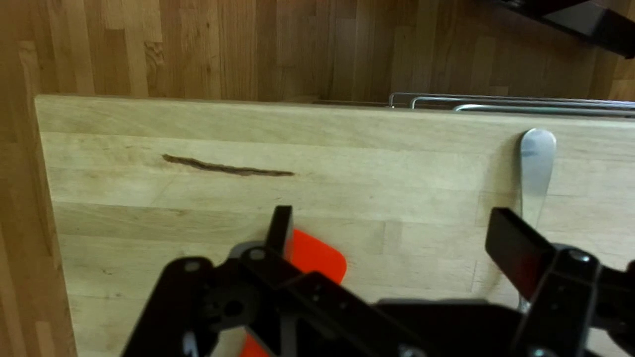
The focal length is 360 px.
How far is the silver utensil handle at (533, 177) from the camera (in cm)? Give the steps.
Real size ~ 1.7 cm
Endpoints: (520, 177), (550, 178)
Apparent size = sqrt((550 - 520)**2 + (178 - 177)**2) = 30 px
Distance = focal length * real size / apparent size = 360 * 1.7 / 30 = 20.4 cm
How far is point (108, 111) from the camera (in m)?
0.222
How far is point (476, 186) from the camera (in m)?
0.222
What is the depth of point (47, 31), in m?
1.100
